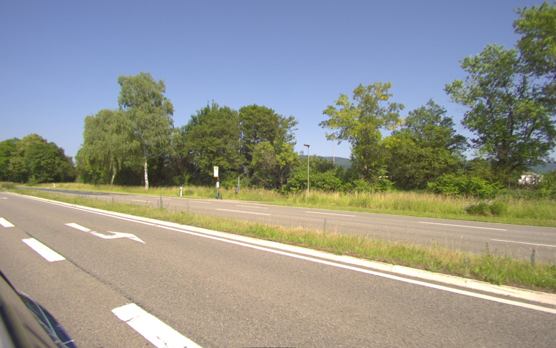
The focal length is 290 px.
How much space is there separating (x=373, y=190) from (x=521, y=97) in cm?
1658

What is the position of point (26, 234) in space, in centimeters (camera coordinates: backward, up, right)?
(-828, -171, -708)

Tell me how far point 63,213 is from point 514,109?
108ft

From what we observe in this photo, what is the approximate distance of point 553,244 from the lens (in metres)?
7.85

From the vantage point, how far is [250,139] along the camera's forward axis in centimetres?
4264

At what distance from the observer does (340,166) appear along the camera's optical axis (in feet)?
109

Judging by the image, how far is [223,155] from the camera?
44372 mm

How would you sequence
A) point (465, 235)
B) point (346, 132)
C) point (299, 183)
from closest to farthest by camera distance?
1. point (465, 235)
2. point (346, 132)
3. point (299, 183)

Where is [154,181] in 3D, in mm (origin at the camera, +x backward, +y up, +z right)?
(-60555, -1829, -25034)

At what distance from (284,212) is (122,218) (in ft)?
29.7

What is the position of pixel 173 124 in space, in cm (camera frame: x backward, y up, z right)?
(-4820, 787, -1663)

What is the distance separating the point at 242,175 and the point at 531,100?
37350mm

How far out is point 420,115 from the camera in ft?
98.8

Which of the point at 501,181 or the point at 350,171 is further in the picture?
the point at 350,171

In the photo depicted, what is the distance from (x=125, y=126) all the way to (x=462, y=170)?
140ft

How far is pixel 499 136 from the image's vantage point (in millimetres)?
25096

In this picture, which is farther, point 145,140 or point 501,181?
point 145,140

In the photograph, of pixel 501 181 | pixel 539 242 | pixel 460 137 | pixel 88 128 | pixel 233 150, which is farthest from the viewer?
pixel 88 128

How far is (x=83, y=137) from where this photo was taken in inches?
1996

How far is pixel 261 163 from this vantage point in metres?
37.7

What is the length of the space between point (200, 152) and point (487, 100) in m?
34.5

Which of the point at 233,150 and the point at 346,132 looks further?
the point at 233,150

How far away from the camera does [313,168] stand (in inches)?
1447
